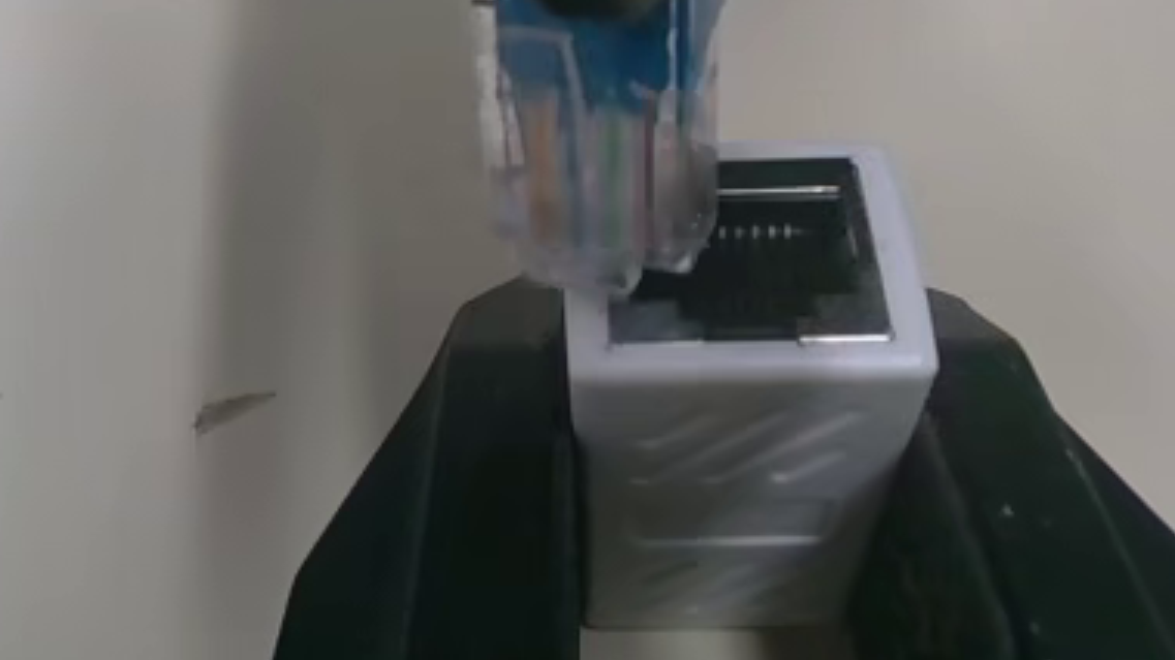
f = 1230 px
Exceeds 4 centimetres in width: the white coupler? Write 1 for yes and 0 for no.
0
From where this photo was taken, how far away is the white coupler (cm)? Roughly is fine. Spell it out.
seven centimetres
